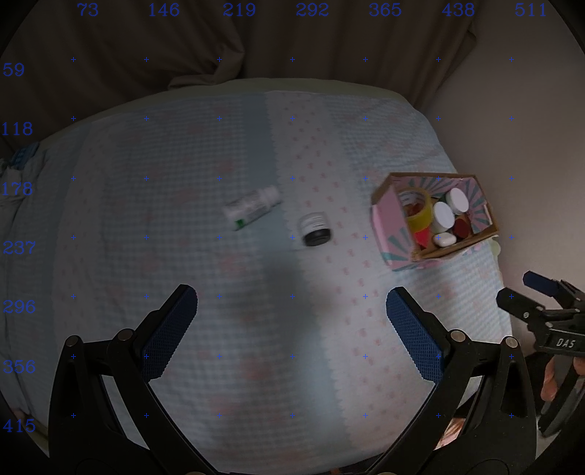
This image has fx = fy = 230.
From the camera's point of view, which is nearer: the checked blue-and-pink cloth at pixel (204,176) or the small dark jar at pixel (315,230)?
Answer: It looks like the small dark jar is nearer.
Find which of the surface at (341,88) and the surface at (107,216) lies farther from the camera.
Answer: Looks like the surface at (341,88).
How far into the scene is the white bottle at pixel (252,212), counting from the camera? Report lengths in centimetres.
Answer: Approximately 42.7 centimeters.
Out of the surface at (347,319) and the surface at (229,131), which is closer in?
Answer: The surface at (347,319) is closest.
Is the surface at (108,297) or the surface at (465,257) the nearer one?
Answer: The surface at (108,297) is closest.
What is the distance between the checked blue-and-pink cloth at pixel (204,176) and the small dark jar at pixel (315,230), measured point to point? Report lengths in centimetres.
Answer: I get 28.8 centimeters.
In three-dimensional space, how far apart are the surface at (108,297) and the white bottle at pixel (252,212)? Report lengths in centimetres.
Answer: Looks like 36.2 centimeters.
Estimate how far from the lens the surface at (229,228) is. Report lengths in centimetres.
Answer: 44.1 centimeters.
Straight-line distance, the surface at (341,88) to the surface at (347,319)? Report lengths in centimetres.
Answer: That's roughly 75.9 centimeters.
